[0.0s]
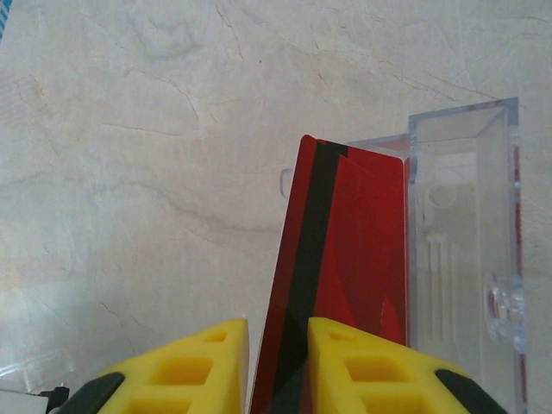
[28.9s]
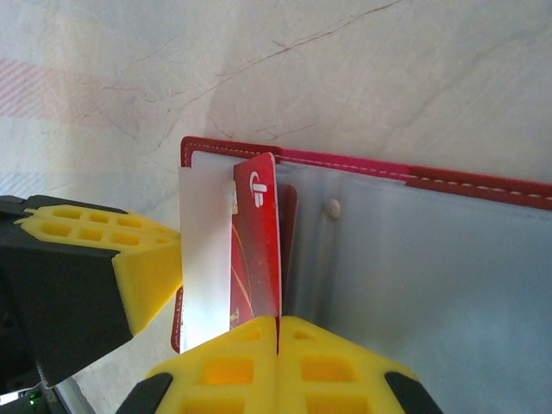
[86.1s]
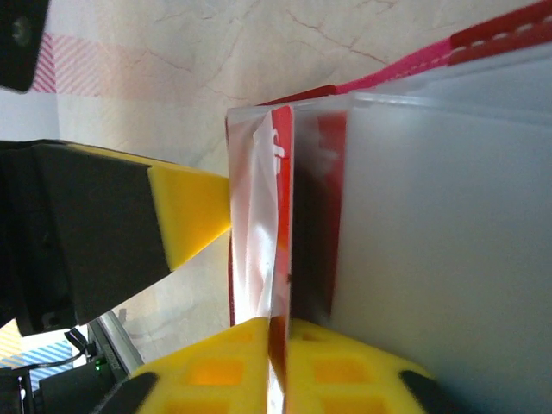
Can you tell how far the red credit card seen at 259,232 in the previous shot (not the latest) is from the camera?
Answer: ~10.2 cm
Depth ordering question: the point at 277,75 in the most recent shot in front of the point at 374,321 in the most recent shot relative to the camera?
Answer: no
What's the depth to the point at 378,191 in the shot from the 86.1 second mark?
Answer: ~7.9 cm
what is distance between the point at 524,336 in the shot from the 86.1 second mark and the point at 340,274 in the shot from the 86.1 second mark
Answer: ~4.0 cm
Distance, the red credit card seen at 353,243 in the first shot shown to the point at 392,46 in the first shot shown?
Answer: ~12.9 cm
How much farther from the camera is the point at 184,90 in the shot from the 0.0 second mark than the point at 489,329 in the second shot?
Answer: 18.3 cm
